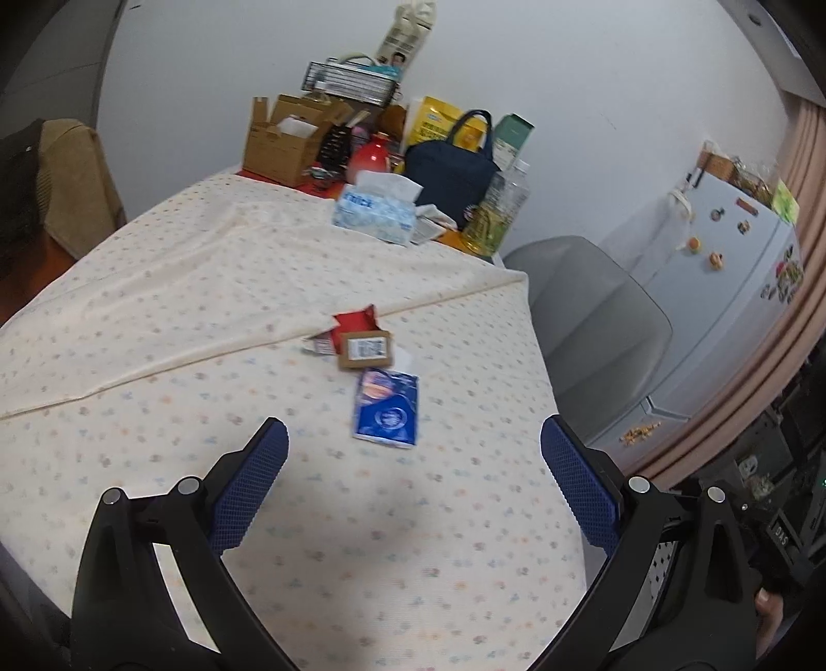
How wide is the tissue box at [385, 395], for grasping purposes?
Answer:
55 mm.
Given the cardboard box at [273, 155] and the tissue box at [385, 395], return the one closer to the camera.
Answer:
The tissue box.
